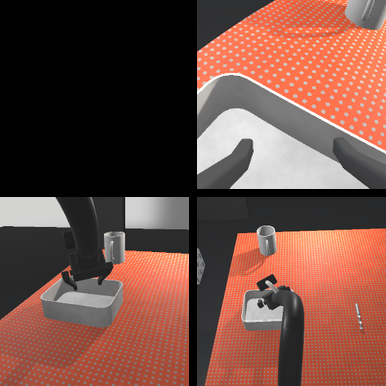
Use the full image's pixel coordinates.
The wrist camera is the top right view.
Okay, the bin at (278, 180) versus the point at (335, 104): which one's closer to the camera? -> The bin at (278, 180) is closest.
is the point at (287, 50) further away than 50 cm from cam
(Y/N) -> N
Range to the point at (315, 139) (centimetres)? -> Depth: 18.7 cm.
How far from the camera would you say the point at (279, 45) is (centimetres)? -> The point at (279, 45) sits about 29.7 cm away.
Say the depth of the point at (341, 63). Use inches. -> Somewhere near 11.4 in.
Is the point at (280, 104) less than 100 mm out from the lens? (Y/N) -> N
